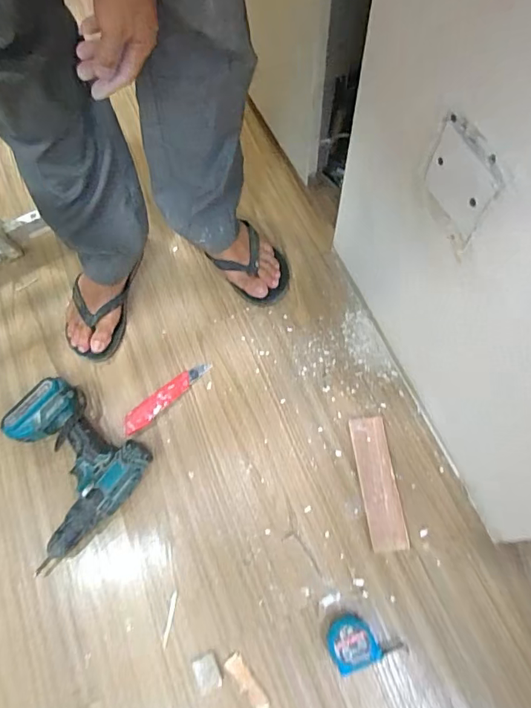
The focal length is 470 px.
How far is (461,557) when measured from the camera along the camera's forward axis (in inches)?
26.71

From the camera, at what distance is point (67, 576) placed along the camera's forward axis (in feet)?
2.210

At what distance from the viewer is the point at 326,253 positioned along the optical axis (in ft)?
2.829

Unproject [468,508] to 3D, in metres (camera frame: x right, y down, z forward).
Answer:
(0.296, 0.227, 0.702)

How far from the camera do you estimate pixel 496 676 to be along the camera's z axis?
62.7 cm

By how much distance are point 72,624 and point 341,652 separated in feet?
1.213

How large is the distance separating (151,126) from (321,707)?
2.640 ft

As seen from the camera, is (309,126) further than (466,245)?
Yes

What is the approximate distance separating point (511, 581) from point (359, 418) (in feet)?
0.982

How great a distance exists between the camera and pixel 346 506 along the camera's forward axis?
70.1 centimetres

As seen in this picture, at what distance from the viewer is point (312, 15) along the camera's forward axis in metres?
0.571

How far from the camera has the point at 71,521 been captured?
0.661m

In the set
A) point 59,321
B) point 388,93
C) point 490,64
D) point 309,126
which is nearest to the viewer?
point 490,64

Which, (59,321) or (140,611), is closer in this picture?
(140,611)

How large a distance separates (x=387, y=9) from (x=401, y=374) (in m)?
0.493

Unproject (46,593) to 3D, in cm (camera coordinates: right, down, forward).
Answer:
(-31.6, 34.5, 66.8)

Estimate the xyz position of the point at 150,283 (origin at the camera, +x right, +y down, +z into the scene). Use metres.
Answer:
(-0.209, -0.127, 0.851)

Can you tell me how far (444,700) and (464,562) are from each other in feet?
0.560

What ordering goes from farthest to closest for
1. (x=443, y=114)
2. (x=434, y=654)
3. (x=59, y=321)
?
(x=59, y=321), (x=434, y=654), (x=443, y=114)

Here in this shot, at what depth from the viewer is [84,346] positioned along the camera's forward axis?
78.2cm

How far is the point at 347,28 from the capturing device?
58.6 centimetres

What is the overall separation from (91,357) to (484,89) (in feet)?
2.143

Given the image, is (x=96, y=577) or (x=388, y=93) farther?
(x=96, y=577)
